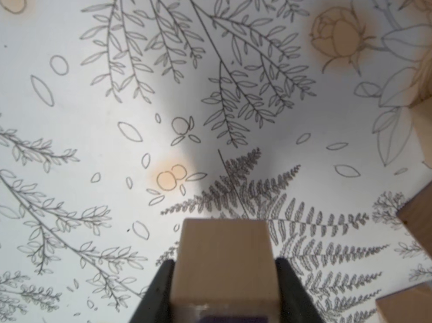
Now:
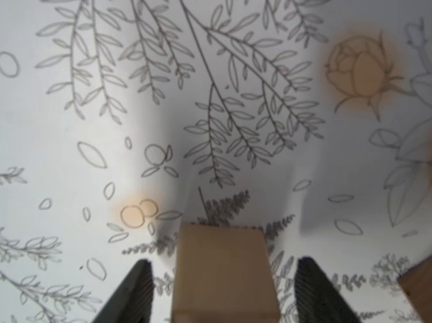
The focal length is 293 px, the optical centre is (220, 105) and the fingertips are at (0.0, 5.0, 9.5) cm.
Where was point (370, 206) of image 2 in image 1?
[363, 150]
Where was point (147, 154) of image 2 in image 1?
[174, 126]
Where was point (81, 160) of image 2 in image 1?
[121, 137]
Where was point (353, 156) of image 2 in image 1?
[343, 108]
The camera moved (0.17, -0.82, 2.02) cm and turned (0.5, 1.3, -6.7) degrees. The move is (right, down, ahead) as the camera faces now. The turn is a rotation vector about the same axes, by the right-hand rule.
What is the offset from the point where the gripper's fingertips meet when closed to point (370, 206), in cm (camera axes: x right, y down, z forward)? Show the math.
Same point in image 1: (363, 150)
Lens distortion: small
With the camera's turn undone = (363, 150) rotated by (-0.5, -1.3, 6.7) degrees = (349, 168)
Disparity in y = 168 - 206 = -38 px
Pixels from centre = 168 - 105 = 63 px
Depth = (focal length * move down - pixels from centre * move ahead) / disparity = (293 * (-0.82) - 63 * 2.02) / (-38) = (-240.26 - 127.26) / (-38) = -367.52 / (-38) = 9.7 cm
Right of the camera ~ 5.0 cm
Down from the camera ~ 3.1 cm
From the fingertips = (right, down, depth) - fingertips = (5.0, 3.1, 9.7) - (0.0, 5.0, 9.5) = (5.0, -1.9, 0.2) cm
Would the fingertips close on that exact spot? maybe
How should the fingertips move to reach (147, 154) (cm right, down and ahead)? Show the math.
Same point in image 1: (174, 126)
Lens distortion: small
With the camera's turn undone = (174, 126) rotated by (-0.5, -1.3, 6.7) degrees = (165, 123)
Disparity in y = 123 - 154 = -31 px
Pixels from centre = 123 - 105 = 18 px
Depth = (focal length * move down - pixels from centre * move ahead) / disparity = (293 * (-0.82) - 18 * 2.02) / (-31) = (-240.26 - 36.36) / (-31) = -276.62 / (-31) = 8.9 cm
Right of the camera = (x - centre x) * depth / focal length = (147 - 220) * 8.9 / 293 = -2.2 cm
Down from the camera = (y - centre y) * depth / focal length = (154 - 105) * 8.9 / 293 = 1.5 cm
From the fingertips = (right, down, depth) - fingertips = (-2.2, 1.5, 8.9) - (0.0, 5.0, 9.5) = (-2.2, -3.5, -0.6) cm
Would the fingertips close on that exact spot? no
